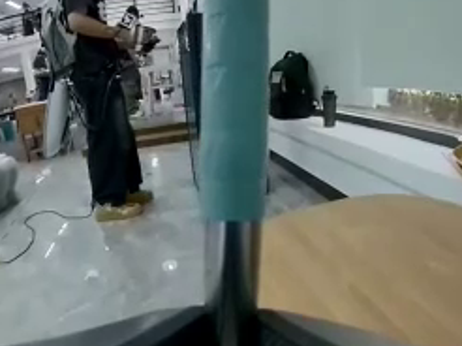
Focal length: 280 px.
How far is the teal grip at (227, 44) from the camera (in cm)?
8.3
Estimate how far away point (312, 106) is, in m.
1.930
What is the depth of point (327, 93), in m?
1.534
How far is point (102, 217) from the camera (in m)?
1.564
